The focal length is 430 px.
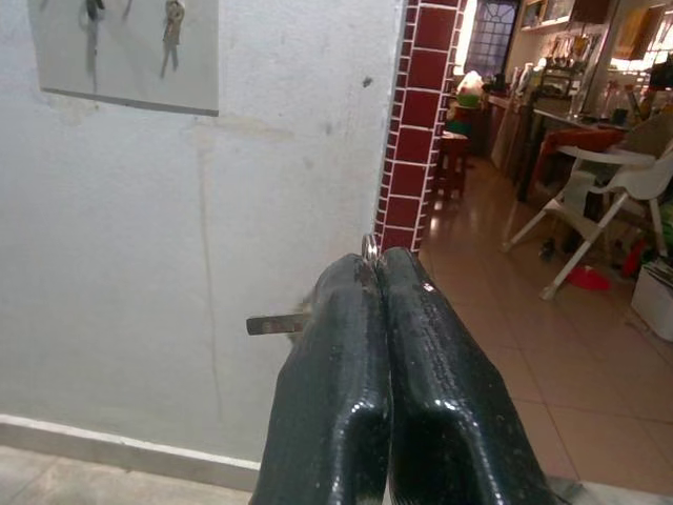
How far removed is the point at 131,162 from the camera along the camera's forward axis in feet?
2.298

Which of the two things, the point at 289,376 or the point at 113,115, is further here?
the point at 113,115

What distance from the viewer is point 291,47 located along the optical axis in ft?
1.970

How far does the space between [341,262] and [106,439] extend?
110.8 centimetres

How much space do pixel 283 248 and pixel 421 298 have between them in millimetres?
666

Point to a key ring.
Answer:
(368, 246)

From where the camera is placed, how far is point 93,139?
691mm

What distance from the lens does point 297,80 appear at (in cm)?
61.7

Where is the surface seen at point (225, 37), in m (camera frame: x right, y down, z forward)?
(-0.157, -0.293, 0.602)

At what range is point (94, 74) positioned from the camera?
644 mm

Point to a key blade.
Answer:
(276,324)

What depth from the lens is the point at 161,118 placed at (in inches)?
26.03

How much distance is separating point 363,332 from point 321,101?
603 mm

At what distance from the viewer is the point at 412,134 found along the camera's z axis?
59.9cm

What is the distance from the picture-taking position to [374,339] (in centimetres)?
6.6

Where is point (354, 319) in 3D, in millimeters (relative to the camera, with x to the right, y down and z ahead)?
(3, 12, 68)

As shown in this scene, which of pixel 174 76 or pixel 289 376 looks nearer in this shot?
pixel 289 376

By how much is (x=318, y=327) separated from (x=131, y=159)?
2.387 feet

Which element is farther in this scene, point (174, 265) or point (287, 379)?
point (174, 265)
